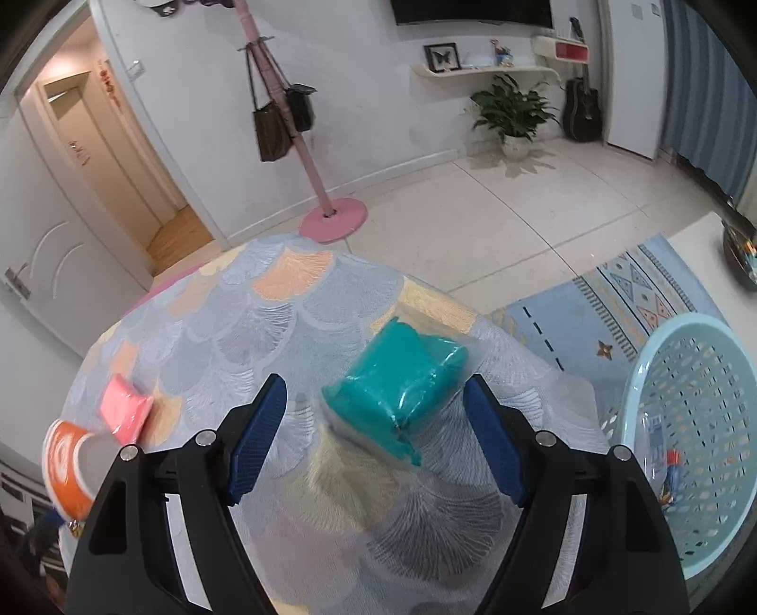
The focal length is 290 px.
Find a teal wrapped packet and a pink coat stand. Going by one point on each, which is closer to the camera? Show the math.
Teal wrapped packet: pixel (397, 392), depth: about 10.4 cm
Pink coat stand: pixel (303, 142), depth: about 106.7 cm
Compare the depths: 10.4 < 106.7
Answer: teal wrapped packet
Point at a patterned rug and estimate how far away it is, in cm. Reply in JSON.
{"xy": [615, 303], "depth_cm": 43.9}
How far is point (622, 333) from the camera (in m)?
0.400
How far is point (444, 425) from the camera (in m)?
0.111
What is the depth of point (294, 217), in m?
1.540
